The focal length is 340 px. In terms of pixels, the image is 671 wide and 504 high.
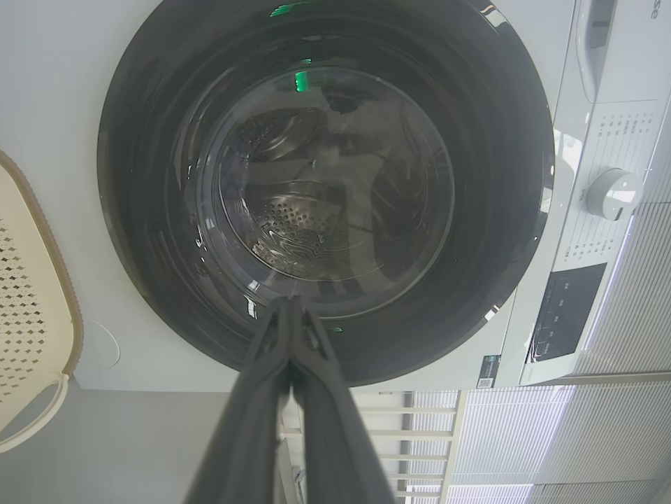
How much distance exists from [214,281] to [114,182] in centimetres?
16.2

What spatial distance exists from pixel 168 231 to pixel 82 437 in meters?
0.470

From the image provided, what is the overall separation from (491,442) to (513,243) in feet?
5.572

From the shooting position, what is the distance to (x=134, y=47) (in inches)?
11.21

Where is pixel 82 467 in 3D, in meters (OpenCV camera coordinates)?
(-0.444, 0.383, 0.548)

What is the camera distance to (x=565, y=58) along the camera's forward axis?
316 mm

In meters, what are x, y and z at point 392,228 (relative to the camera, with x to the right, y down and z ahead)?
(0.068, -0.028, 0.418)

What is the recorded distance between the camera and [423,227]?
40.8cm

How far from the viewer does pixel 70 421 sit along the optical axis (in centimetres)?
52.8

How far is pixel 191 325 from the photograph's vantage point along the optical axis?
0.409m

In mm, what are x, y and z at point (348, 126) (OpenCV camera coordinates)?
(14, -136, 370)

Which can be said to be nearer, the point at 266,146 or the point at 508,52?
the point at 508,52

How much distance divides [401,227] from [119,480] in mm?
750

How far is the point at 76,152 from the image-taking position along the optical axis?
1.166 feet

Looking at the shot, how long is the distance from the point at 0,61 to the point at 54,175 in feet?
0.424

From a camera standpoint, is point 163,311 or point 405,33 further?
point 163,311

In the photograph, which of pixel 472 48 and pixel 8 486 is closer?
pixel 472 48

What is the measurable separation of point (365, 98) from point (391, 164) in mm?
78

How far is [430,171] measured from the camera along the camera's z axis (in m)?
0.384

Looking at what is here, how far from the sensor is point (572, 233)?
0.405 m

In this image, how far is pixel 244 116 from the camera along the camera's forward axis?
35.3cm
